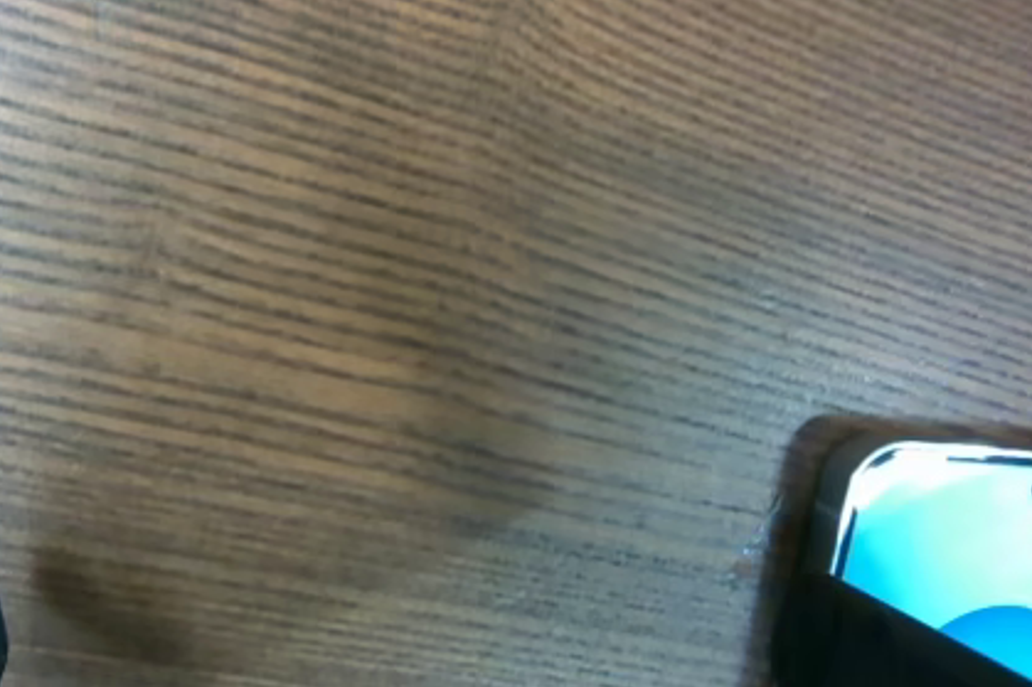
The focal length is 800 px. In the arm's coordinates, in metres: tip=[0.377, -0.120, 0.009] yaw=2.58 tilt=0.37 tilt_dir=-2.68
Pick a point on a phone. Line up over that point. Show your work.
Phone: at (1018, 545)
Going straight down, the gripper lands at: (361, 542)
Offset right in the picture: about 0.108 m
Offset up in the picture: about -0.006 m
Picture right, in the arm's axes = (cos(yaw), sin(yaw)) = (cos(2.58), sin(2.58)) = (-0.846, 0.533)
Picture up, in the arm's axes = (-sin(yaw), cos(yaw)) = (-0.533, -0.846)
Move = offset right * picture right + offset up * picture up = 0.108 * (-0.846, 0.533) + (-0.006) * (-0.533, -0.846) = (-0.088, 0.063) m
Target = tip + move = (0.377, -0.120) + (-0.088, 0.063) = (0.289, -0.057) m
Distance to move = sqrt((-0.088)^2 + 0.063^2) = 0.108 m
Already lined up (within 0.02 m)? 0.108 >= 0.02, so no
